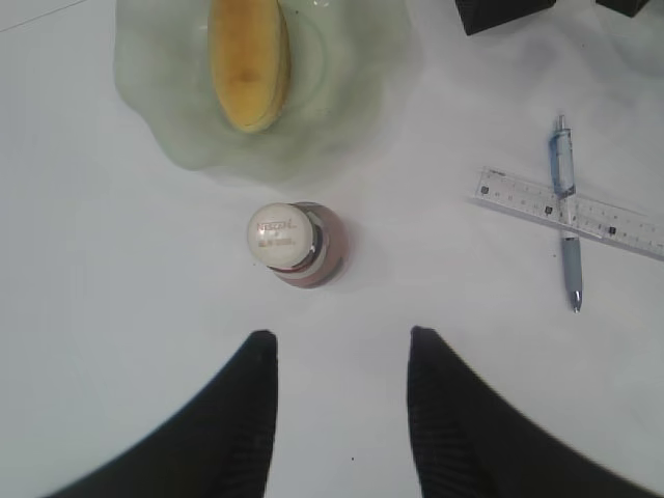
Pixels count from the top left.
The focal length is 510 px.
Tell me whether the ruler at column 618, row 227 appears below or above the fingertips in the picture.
Above
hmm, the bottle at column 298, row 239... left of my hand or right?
Left
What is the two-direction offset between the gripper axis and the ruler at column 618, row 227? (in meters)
0.212 meters to the right and 0.064 meters down
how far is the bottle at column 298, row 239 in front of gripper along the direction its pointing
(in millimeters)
~129 millimeters
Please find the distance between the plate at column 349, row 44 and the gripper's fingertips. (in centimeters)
~34.8 centimeters
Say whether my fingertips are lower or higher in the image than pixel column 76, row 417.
Higher
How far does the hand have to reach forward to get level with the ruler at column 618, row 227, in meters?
~0.264 meters
